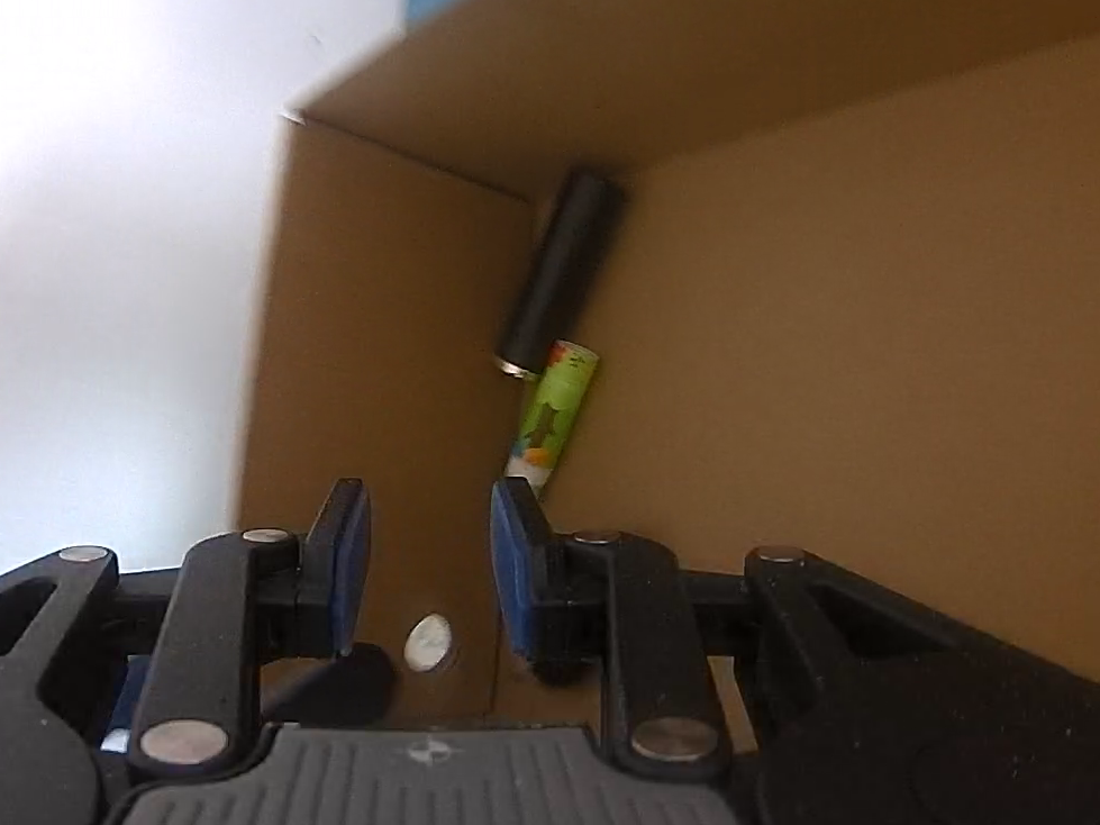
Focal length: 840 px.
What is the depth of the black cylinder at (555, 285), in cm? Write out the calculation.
Actual size ≈ 7.5 cm
Opposite edges: (520, 374), (601, 175)
Size in pixels = sqrt((601 - 520)^2 + (374 - 175)^2) = 215 px
Depth = focal length * actual size / size in pixels = 840 * 7.5 / 215 = 29.3 cm
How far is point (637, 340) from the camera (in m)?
0.281
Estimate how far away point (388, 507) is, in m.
0.276
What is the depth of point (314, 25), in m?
0.997
